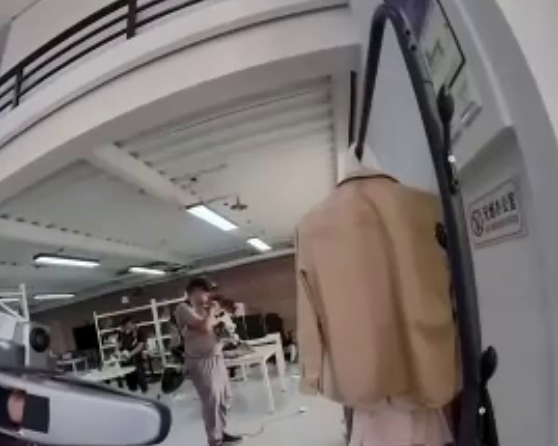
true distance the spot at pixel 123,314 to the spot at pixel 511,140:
18.8 feet
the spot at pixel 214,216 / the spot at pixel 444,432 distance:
11.6 feet
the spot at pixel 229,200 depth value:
12.7 feet
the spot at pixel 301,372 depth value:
3.1 feet
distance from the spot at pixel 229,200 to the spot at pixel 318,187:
4.4 feet
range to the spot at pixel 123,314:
16.4 feet
